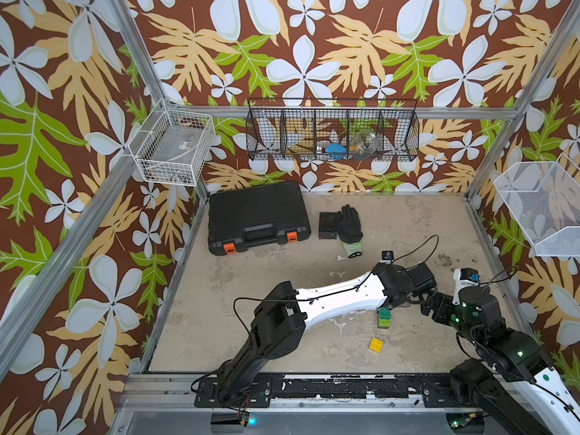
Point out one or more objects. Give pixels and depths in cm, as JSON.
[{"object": "black plastic tool case", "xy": [261, 215], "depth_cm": 108.5}, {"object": "small black box", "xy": [328, 223], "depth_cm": 109.3}, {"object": "blue object in basket", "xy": [338, 152], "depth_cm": 95.4}, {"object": "black wire basket", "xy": [283, 130], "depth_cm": 98.5}, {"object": "yellow lego brick", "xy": [377, 345], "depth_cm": 81.9}]
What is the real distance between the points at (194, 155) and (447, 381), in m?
0.94
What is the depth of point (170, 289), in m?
1.00
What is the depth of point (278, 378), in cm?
78.1
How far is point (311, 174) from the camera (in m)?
1.19
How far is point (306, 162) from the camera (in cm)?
114.7
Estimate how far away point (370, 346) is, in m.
0.82
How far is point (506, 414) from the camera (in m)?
0.58
